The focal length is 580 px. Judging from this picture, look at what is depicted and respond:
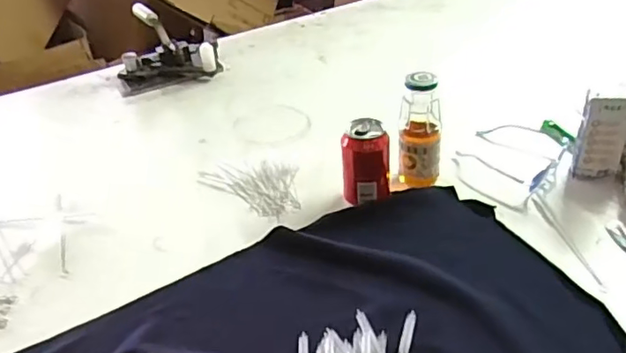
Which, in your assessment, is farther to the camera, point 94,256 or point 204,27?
point 204,27

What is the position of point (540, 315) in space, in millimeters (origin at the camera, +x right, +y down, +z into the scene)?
(242, 148, 618)

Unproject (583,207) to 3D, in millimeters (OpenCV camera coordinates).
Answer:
(372, 43, 798)

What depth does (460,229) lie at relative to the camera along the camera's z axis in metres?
0.747

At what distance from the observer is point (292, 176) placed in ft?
2.825

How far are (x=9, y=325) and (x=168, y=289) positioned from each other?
0.182m

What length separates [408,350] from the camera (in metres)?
0.592

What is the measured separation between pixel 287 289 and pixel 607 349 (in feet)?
1.116

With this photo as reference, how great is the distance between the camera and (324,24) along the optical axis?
1359mm

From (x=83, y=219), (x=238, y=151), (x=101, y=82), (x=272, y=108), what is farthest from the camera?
(x=101, y=82)

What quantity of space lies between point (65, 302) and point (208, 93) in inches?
20.67

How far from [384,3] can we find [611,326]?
1.022 m

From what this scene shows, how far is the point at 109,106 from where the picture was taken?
1.106 metres

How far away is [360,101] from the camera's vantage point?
99.4 cm

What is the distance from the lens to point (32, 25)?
181.8cm

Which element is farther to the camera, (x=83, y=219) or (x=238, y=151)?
(x=238, y=151)

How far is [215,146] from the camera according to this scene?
95.5cm

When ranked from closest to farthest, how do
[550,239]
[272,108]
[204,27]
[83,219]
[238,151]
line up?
[550,239] → [83,219] → [238,151] → [272,108] → [204,27]

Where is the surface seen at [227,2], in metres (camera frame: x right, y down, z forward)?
(-0.316, -0.640, 2.131)

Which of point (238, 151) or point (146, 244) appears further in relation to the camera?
point (238, 151)

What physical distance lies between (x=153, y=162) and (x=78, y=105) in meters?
0.282

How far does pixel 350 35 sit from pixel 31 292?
841 millimetres

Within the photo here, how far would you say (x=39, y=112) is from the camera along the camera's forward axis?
107.6 cm
